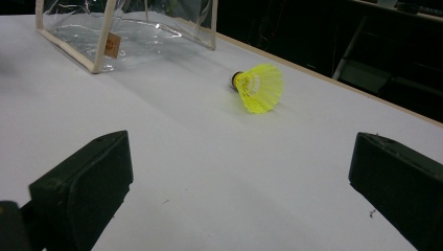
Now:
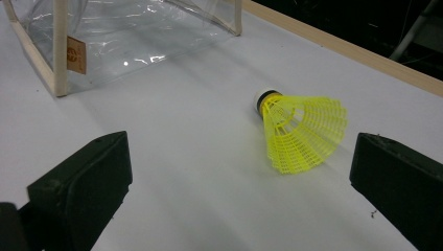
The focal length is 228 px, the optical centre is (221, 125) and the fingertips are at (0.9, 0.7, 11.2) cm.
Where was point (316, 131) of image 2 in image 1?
[267, 92]
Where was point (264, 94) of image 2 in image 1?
[236, 73]
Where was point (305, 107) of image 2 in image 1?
[260, 77]
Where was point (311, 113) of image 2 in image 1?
[264, 81]
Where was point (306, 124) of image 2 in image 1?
[261, 90]
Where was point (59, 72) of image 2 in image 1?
[99, 55]
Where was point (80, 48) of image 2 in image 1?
[117, 40]
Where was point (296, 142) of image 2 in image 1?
[256, 100]
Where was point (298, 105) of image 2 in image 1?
[256, 77]
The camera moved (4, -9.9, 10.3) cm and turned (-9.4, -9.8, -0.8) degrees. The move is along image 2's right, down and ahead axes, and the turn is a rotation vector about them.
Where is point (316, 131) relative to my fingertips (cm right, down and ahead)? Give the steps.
In image 1: (267, 92)
Lens distortion: small
With the camera's turn undone = (267, 92) rotated by (9.4, 9.8, 0.8) degrees = (313, 51)
Disparity in y = 51 − 131 = -80 px
Pixels from centre = 51 − 125 = -74 px
Depth = (focal length × move down − pixels from centre × move ahead) ÷ disparity = (228 × (-9.9) − (-74) × 10.3) ÷ (-80) = (-2257.2 − (-762.2)) ÷ (-80) = -1495 ÷ (-80) = 18.7 cm
Right of the camera = (x − centre x) × depth ÷ focal length = (316 − 221) × 18.7 ÷ 228 = 7.8 cm
Down from the camera = (y − centre y) × depth ÷ focal length = (131 − 125) × 18.7 ÷ 228 = 0.5 cm
From the fingertips = (right, down, depth) − fingertips = (7.8, 0.5, 18.7) − (0.9, 0.7, 11.2) = (6.9, -0.2, 7.5) cm
If I closed now, would that point be between the fingertips? no
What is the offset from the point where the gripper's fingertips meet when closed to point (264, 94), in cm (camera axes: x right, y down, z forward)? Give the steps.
In image 1: (236, 73)
Lens distortion: small
With the camera's turn undone = (236, 73) rotated by (9.4, 9.8, 0.8) degrees = (279, 30)
Disparity in y = 30 − 94 = -64 px
Pixels from centre = 30 − 125 = -95 px
Depth = (focal length × move down − pixels from centre × move ahead) ÷ disparity = (228 × (-9.9) − (-95) × 10.3) ÷ (-64) = (-2257.2 − (-978.5)) ÷ (-64) = -1278.7 ÷ (-64) = 20.0 cm
Right of the camera = (x − centre x) × depth ÷ focal length = (264 − 221) × 20.0 ÷ 228 = 3.8 cm
Down from the camera = (y − centre y) × depth ÷ focal length = (94 − 125) × 20.0 ÷ 228 = -2.7 cm
From the fingertips = (right, down, depth) − fingertips = (3.8, -2.7, 20.0) − (0.9, 0.7, 11.2) = (2.9, -3.4, 8.8) cm
If I closed now, would that point be between the fingertips? no
